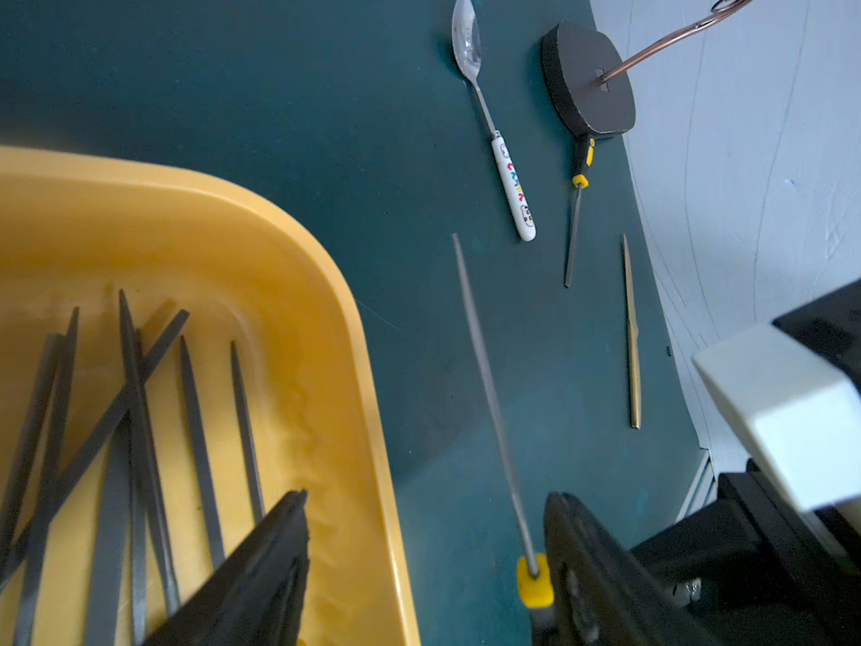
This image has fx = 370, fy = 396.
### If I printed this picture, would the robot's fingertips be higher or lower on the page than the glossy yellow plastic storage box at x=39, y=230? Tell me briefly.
The robot's fingertips are lower in the picture.

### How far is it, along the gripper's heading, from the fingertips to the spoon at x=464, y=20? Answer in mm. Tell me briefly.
Still 280 mm.

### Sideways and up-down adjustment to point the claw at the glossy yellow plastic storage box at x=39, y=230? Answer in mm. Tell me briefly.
Shift 100 mm left and 63 mm up.

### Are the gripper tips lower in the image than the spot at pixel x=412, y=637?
No.

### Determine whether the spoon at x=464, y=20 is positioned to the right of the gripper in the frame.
yes

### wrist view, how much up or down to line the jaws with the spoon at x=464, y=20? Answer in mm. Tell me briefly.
145 mm up relative to the gripper axis.

